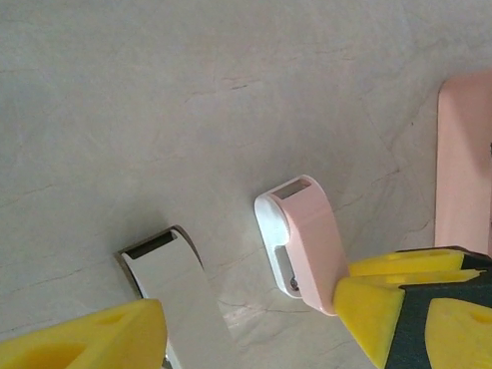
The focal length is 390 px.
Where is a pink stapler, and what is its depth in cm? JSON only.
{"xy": [294, 214], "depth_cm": 17.4}
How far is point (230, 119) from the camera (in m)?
0.182
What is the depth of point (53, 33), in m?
0.137
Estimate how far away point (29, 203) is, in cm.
13.9
